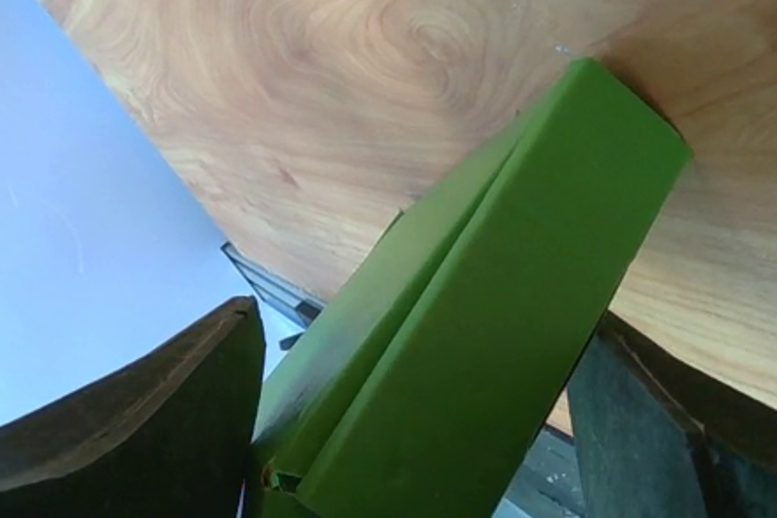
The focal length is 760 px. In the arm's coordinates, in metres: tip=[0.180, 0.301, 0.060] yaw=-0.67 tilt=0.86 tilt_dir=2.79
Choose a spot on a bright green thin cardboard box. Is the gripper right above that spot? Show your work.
Bright green thin cardboard box: pixel (413, 390)
Going straight down, the gripper lands at: (553, 168)
Gap right in the picture ≈ 0.022 m, after correcting for the viewing angle (in raw pixels, the point is left of the landing spot)
Gap up in the picture ≈ 0.034 m, after correcting for the viewing angle (in raw pixels, the point is below the landing spot)
Picture right, in the arm's axes = (cos(yaw), sin(yaw)) = (cos(-0.67), sin(-0.67)) = (0.784, -0.621)
Picture up, in the arm's axes = (-sin(yaw), cos(yaw)) = (0.621, 0.784)
Move = gap right · picture right + gap up · picture up = 0.022 · (0.784, -0.621) + 0.034 · (0.621, 0.784) = (0.038, 0.013) m
Target = tip + move = (0.180, 0.301) + (0.038, 0.013) = (0.218, 0.314) m
Length of the move = √(0.038² + 0.013²) = 0.040 m
Lined up (within 0.02 m)? 0.040 ≥ 0.02, so no
